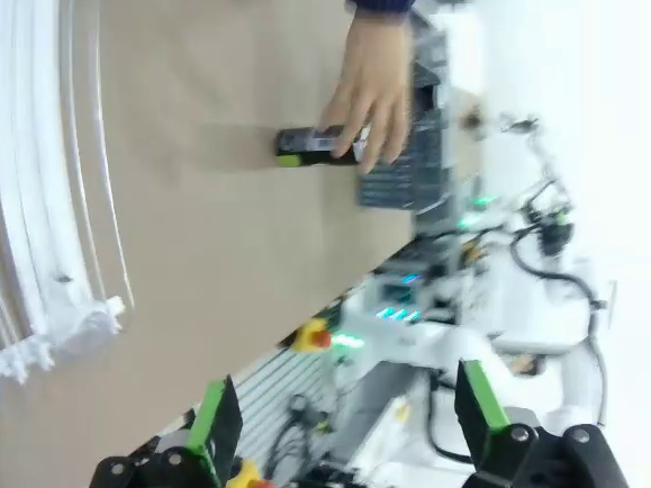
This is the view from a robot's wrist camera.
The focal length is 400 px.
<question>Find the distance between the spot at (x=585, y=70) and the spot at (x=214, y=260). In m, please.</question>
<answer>4.517 m</answer>
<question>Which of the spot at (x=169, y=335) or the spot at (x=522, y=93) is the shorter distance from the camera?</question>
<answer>the spot at (x=169, y=335)</answer>
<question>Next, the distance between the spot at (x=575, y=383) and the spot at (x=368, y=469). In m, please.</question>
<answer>0.670 m</answer>
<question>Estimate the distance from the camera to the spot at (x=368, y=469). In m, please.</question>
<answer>1.112 m</answer>
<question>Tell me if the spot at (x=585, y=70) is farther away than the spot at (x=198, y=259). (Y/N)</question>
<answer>Y</answer>
